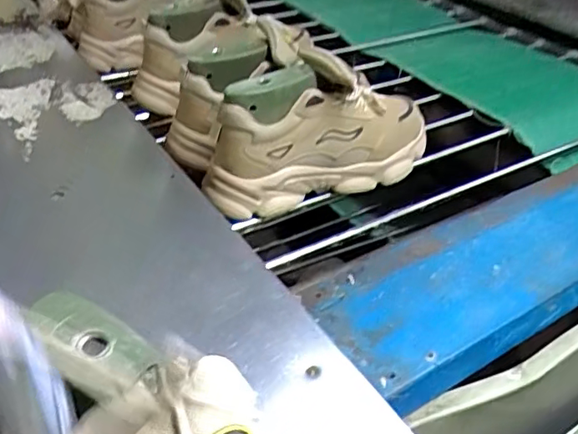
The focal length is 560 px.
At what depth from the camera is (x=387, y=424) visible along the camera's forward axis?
38.7cm

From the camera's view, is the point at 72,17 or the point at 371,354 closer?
the point at 371,354

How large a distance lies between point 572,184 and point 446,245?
0.186 metres

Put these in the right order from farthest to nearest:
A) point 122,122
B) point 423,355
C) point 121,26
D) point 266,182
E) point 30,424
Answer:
point 121,26 → point 122,122 → point 266,182 → point 423,355 → point 30,424

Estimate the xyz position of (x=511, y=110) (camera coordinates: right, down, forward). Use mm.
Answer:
(334, -160, 845)

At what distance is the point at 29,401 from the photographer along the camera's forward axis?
17.1cm

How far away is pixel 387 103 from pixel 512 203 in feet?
0.663

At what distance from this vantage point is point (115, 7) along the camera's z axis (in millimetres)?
951

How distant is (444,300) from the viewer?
48.6cm

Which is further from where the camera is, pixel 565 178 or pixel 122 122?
pixel 122 122

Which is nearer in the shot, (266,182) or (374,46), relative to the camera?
(266,182)

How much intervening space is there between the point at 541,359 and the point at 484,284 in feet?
0.273

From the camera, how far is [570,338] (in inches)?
20.68

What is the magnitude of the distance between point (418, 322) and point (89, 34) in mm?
773

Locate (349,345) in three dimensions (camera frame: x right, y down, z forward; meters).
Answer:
(0.049, 0.103, 0.455)

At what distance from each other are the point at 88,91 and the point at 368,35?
575mm

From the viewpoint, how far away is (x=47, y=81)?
829 millimetres

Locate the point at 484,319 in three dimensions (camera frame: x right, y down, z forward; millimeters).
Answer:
(163, 86, 472)

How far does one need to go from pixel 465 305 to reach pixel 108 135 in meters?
0.485

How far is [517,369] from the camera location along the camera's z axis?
49.3 cm

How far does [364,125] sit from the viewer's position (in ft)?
2.147

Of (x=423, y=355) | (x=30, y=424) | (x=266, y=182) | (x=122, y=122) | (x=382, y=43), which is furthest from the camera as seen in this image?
(x=382, y=43)

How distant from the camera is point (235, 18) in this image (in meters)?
0.860
